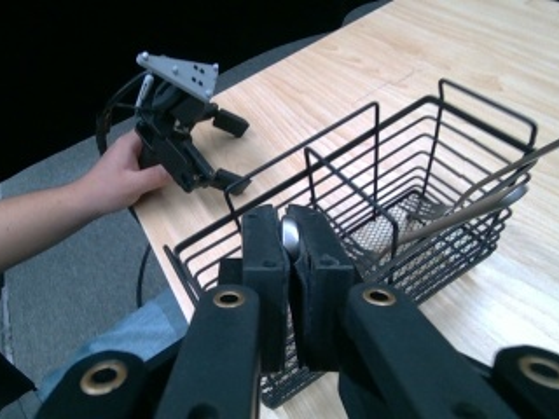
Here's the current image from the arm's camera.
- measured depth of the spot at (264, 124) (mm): 474
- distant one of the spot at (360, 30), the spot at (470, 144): spot at (360, 30)
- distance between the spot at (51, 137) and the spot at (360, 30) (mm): 1188
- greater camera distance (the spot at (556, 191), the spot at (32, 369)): spot at (32, 369)
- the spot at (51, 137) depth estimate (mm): 1296
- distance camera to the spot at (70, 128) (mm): 1310
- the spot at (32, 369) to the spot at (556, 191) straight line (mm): 1269
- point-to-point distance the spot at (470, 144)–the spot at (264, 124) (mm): 228
